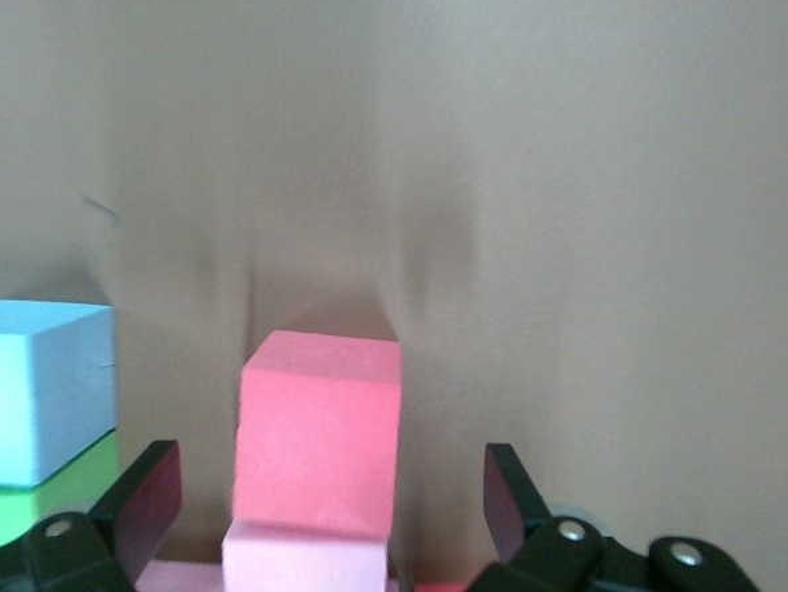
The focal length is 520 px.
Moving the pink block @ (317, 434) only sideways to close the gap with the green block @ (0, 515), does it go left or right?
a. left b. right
a. left
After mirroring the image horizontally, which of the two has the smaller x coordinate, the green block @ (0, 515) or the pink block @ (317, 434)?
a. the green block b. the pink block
b. the pink block
